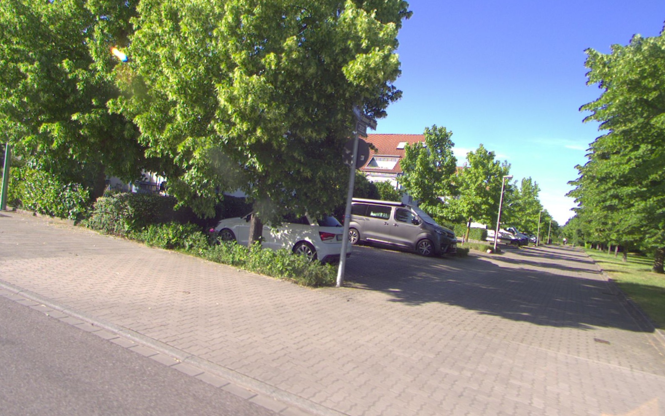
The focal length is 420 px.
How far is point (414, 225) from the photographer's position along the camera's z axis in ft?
55.1

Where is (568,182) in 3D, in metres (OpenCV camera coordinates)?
(15.05, -1.53, 27.35)

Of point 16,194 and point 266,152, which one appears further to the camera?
point 16,194

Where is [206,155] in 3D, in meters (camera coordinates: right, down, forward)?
(-2.18, -0.88, 7.10)

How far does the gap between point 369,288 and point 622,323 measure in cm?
501

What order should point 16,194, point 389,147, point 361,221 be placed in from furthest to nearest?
1. point 389,147
2. point 361,221
3. point 16,194

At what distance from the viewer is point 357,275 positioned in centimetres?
997

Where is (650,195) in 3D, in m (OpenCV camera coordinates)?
(8.19, -0.30, 11.10)

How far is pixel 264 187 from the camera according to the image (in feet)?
28.6

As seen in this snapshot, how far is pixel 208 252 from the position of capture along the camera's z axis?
9.41 m

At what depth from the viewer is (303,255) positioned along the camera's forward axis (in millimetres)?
8606

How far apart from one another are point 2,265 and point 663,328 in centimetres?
1155

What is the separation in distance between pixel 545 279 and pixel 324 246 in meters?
9.60

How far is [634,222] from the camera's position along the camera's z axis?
1668cm

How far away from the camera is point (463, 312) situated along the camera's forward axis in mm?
7462

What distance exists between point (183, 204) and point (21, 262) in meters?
3.76

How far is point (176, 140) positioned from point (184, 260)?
2.48 meters

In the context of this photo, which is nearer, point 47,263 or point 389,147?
point 47,263

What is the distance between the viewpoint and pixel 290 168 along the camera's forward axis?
7.96 meters

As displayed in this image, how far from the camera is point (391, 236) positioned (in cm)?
1720

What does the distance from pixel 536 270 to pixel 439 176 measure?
588 centimetres

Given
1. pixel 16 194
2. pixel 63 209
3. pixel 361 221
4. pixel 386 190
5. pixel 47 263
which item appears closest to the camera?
pixel 47 263

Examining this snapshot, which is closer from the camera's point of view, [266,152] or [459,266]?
[266,152]
